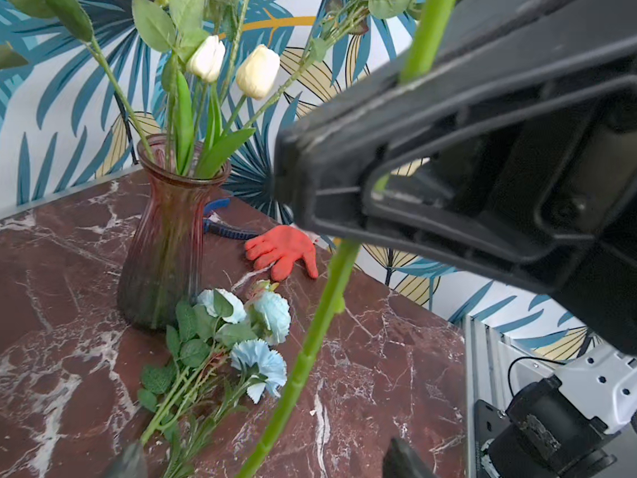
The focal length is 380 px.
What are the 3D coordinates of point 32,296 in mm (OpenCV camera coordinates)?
(-357, 67, 420)

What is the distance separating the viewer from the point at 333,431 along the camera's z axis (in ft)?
1.53

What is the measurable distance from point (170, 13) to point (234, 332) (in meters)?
0.33

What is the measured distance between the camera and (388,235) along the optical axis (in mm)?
84

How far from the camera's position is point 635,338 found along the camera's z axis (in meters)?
0.10

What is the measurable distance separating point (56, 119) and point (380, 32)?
558 mm

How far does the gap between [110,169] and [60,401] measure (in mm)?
505

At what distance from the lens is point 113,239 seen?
1.821ft

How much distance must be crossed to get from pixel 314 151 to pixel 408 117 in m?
0.02

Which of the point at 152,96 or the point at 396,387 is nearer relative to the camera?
the point at 396,387

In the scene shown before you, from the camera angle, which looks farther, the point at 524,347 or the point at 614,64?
the point at 524,347

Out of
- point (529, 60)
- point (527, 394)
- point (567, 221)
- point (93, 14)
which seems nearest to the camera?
point (529, 60)

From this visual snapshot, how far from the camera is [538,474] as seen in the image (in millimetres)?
466

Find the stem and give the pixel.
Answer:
(321, 327)

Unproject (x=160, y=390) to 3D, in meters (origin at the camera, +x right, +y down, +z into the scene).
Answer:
(-0.178, 0.159, 0.399)

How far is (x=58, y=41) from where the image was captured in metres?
0.51

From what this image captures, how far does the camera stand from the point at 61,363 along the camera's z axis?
375mm

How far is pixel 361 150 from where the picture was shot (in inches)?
2.80
